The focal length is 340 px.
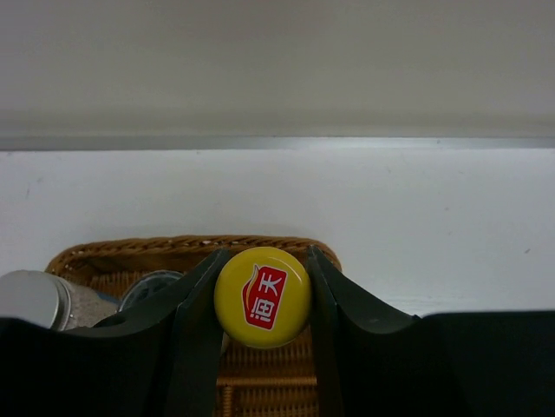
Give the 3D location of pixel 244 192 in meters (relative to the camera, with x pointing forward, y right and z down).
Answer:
(0.431, -0.044, -0.024)

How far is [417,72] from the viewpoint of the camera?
372 mm

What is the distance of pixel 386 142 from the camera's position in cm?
46.3

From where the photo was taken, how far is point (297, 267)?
114mm

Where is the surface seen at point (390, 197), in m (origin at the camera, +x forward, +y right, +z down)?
(0.419, 0.137, -0.017)

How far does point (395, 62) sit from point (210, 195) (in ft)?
0.86

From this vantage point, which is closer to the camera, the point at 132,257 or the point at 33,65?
the point at 132,257

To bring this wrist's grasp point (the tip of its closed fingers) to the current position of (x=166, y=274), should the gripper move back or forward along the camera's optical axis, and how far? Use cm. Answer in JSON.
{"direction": "forward", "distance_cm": 9.8}

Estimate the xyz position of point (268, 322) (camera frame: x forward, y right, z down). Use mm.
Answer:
(108, -3, 35)

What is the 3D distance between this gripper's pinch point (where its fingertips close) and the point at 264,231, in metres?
0.26

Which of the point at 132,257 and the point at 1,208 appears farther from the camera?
the point at 1,208

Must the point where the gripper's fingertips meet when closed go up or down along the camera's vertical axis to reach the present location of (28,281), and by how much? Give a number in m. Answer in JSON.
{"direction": "down", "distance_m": 0.028}

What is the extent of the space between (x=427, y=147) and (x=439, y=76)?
10.4cm

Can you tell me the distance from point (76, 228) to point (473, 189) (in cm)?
49.3

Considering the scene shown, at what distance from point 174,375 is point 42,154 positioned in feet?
1.69

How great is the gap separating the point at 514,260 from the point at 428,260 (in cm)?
9.6

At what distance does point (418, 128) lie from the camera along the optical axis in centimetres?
46.7

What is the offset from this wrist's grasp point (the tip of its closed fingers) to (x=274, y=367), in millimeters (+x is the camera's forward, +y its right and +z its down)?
(186, 1, 135)

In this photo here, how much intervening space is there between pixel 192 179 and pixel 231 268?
34.8 cm

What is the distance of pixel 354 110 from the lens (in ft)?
1.43

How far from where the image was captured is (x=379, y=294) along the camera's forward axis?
371 millimetres

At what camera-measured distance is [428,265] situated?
0.38 meters

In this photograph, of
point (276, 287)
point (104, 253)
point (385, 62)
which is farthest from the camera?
point (385, 62)

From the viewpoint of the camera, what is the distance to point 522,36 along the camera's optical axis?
325 mm

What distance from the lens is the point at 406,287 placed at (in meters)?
0.37

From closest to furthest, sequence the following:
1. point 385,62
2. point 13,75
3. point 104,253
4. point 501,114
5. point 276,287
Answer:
1. point 276,287
2. point 104,253
3. point 385,62
4. point 13,75
5. point 501,114
